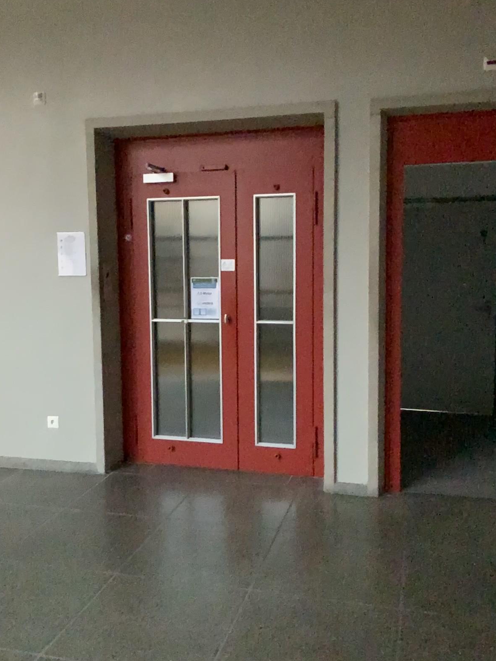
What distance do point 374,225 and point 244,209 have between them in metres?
0.91

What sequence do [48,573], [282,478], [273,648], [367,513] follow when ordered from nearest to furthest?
1. [273,648]
2. [48,573]
3. [367,513]
4. [282,478]

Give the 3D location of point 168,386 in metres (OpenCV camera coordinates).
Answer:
(-0.59, 0.41, 4.96)

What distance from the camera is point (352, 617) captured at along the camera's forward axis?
9.40 feet

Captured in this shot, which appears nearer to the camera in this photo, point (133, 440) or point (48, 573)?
point (48, 573)

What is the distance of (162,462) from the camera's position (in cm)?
488

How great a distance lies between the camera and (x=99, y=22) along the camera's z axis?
4.44m

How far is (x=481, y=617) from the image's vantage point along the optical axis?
287 centimetres

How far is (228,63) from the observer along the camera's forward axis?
167 inches

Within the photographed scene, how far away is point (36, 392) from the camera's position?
486cm

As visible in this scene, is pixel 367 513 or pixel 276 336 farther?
pixel 276 336

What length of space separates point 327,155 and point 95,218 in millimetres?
1646

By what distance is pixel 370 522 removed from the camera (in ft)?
12.6

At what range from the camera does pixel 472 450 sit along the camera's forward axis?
5.06 m

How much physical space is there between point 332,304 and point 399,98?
51.2 inches

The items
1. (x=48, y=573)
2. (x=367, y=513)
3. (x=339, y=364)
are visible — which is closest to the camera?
(x=48, y=573)

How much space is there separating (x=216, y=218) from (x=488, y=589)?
2816 mm

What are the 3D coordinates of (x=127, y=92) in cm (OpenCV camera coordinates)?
(-81, -160, 444)

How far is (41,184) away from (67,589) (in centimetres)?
279

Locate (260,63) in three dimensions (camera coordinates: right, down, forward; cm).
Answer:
(8, -168, 419)

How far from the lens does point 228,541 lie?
142 inches

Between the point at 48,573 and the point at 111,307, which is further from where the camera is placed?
the point at 111,307

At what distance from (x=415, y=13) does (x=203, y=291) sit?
7.32ft
